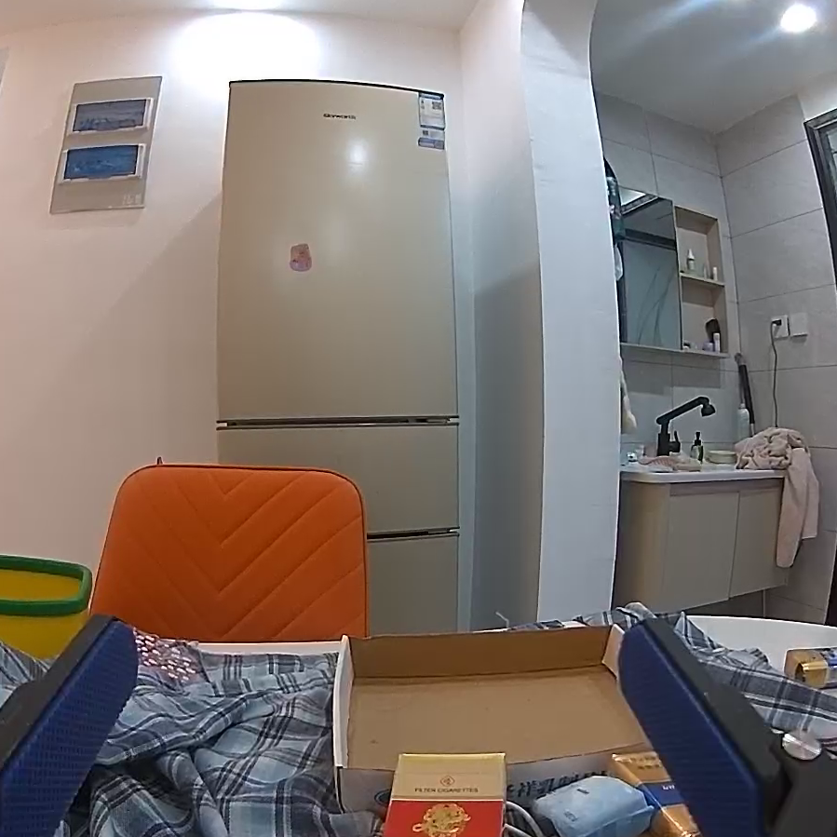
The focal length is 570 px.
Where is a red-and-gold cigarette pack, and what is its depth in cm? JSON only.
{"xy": [446, 813], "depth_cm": 22.7}
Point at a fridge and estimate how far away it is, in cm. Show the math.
Location: (337, 372)
Edge pixels: (218, 357), (455, 357)
Size in the image = 455 - 218 = 237 px
Real size ≈ 50.7 cm
Depth = focal length × real size / size in the image = 570 × 50.7 / 237 = 121.9 cm
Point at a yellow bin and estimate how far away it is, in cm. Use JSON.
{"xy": [27, 603], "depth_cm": 38.9}
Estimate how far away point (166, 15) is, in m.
1.503
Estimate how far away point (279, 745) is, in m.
0.366
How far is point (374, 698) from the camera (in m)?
0.420
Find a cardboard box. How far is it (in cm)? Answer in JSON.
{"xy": [539, 700], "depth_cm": 41.1}
